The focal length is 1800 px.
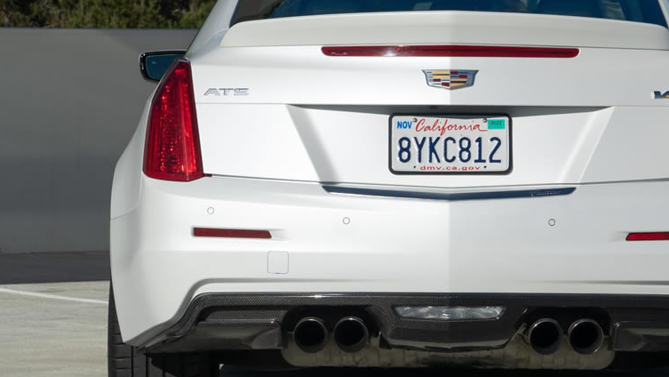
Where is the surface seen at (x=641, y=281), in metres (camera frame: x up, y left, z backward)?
(-0.26, -0.86, -5.00)

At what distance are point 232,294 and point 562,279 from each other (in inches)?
36.4

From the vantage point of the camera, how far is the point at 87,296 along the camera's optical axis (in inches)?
412

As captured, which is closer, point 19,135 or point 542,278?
point 542,278

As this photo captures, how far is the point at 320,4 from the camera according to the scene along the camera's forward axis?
18.9ft

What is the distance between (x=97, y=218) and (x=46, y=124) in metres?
0.81

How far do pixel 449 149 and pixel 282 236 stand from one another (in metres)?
0.52

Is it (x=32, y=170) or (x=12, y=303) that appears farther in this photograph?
(x=32, y=170)

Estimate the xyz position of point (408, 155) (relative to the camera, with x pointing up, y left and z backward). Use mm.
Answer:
(93, -206, -5035)

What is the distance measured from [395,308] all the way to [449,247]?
260 millimetres

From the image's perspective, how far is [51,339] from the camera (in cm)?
851

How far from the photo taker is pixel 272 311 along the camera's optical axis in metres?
5.10

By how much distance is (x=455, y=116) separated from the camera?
16.6ft

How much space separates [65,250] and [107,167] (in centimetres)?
69

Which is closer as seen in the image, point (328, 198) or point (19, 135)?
point (328, 198)

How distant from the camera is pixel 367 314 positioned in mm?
5102

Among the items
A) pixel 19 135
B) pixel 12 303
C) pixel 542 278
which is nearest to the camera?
pixel 542 278

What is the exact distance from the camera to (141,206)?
206 inches

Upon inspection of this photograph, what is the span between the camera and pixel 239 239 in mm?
5052

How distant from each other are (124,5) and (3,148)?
21.8 metres

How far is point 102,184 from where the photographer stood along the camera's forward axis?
44.5 ft

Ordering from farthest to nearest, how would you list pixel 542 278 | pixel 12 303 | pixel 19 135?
pixel 19 135 > pixel 12 303 > pixel 542 278

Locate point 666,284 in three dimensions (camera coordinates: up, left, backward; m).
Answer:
(-0.27, -0.93, -5.02)
